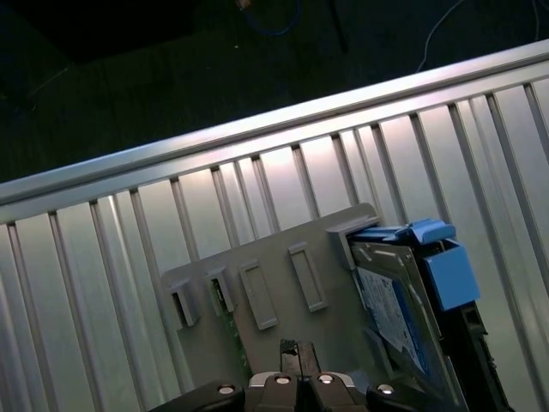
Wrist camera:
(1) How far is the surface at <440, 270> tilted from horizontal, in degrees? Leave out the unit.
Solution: 5
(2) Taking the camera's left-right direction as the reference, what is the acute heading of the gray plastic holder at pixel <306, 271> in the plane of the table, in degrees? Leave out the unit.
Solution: 70
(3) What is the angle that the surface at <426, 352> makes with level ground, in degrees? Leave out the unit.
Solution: 90
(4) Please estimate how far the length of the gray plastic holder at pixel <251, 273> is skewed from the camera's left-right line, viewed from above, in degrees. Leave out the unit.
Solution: 71
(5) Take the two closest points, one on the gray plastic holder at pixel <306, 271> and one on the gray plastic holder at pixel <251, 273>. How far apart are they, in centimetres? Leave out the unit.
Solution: 2.7
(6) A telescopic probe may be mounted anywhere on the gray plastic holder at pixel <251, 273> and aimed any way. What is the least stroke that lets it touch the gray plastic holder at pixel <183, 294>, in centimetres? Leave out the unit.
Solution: 4.4
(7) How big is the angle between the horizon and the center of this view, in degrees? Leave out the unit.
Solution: 86
